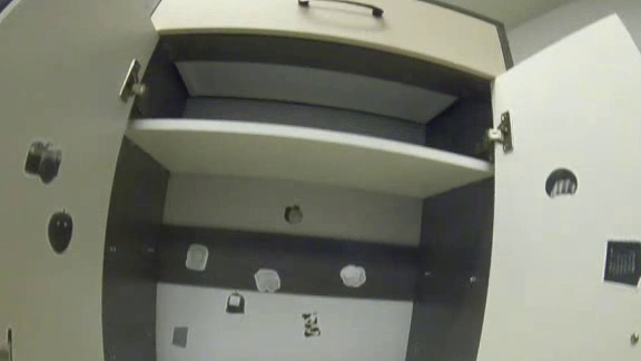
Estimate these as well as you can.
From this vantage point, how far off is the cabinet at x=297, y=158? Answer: 47.9 centimeters from the camera.
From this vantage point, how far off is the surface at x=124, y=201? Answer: 40.5 centimeters from the camera.
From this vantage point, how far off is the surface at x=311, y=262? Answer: 59.2 centimeters from the camera.
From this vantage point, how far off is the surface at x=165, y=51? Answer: 45.4 centimeters from the camera.
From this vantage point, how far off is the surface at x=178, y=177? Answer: 58.7 centimeters from the camera.
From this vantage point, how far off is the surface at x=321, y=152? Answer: 44.2 centimeters from the camera.
